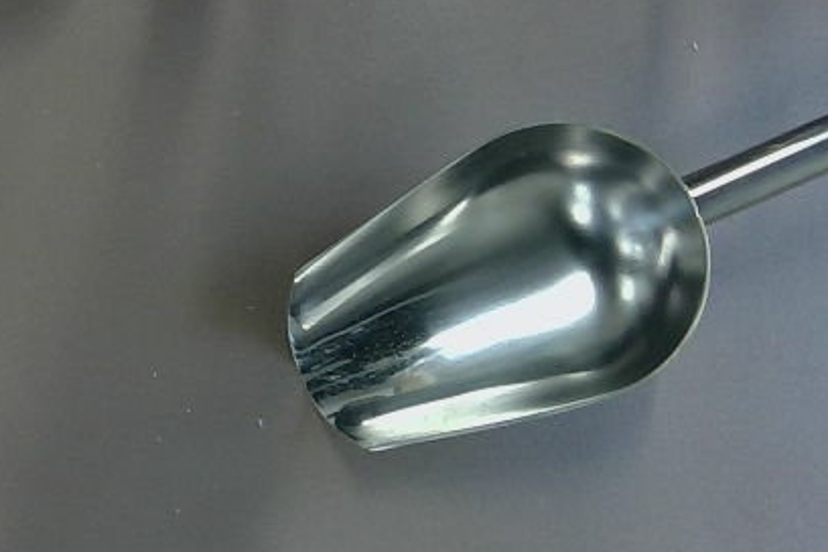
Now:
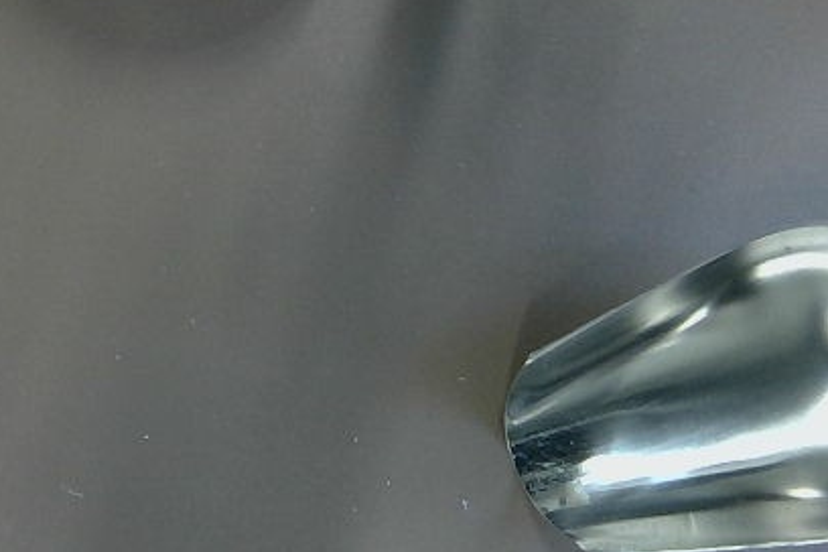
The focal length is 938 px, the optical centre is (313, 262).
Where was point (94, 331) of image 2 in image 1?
out of view
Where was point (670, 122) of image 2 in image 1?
[422, 56]
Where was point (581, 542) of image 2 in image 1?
[367, 445]
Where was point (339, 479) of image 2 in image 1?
[142, 413]
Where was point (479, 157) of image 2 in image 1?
[251, 103]
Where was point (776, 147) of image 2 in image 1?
[518, 69]
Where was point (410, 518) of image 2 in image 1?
[211, 441]
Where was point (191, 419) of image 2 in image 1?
out of view
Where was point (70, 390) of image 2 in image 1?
out of view
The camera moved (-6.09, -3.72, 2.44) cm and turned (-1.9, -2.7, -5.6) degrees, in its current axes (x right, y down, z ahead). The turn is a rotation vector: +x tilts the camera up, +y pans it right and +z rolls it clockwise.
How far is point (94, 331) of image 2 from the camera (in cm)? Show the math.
Same point in image 1: out of view, so can't triangulate
Depth ≈ 34.2 cm
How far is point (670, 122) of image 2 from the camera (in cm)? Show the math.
Same point in image 1: (422, 56)
Lens distortion: small
With the camera's turn undone = (422, 56) rotated by (1.9, 2.7, 5.6) degrees = (490, 36)
Shift in x = 490 - 670 = -180 px
Pixels from centre = 490 - 313 = 177 px
Depth = (focal length × move right - pixels from centre × move ahead) / shift = (938 × (-6.09) - 177 × 2.44) / (-180) = (-5712.42 - 431.88) / (-180) = -6144.3 / (-180) = 34.1 cm
